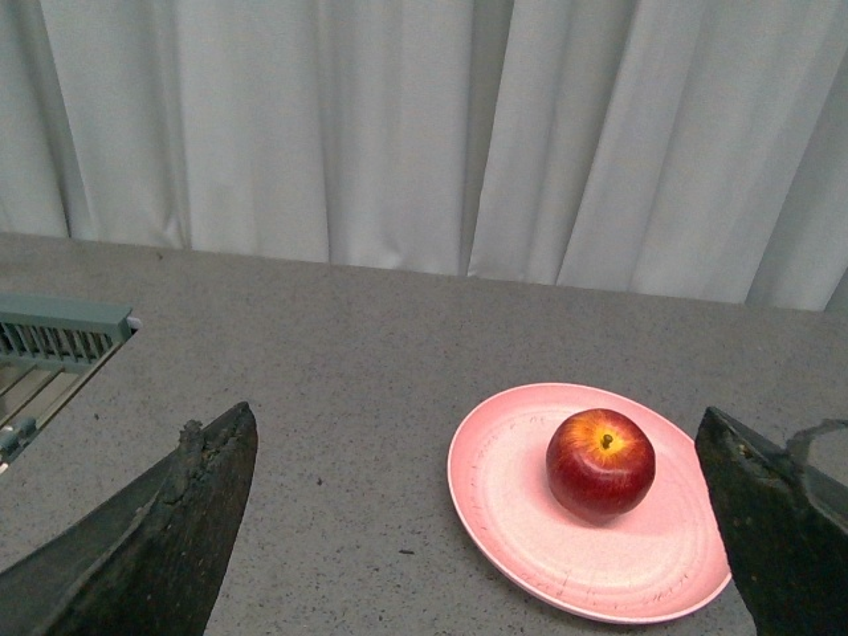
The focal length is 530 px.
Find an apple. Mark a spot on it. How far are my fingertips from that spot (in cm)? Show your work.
Where the fingertips would meet: pixel (477, 422), depth ~ 10.2 cm
Apple: pixel (599, 461), depth ~ 38.3 cm
Ahead = object depth - fingertip depth = 38.3 - 10.2 = 28.1 cm
Right of the fingertips ~ 11.8 cm
Down from the fingertips ~ 8.0 cm
Distance = sqrt(ahead**2 + right**2 + down**2) = sqrt(28.1**2 + 11.8**2 + 8.0**2) = 31.5 cm
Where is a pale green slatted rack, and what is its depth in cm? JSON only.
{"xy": [60, 338], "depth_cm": 63.2}
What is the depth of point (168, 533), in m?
0.070
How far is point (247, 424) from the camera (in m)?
0.094
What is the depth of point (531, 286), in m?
0.748
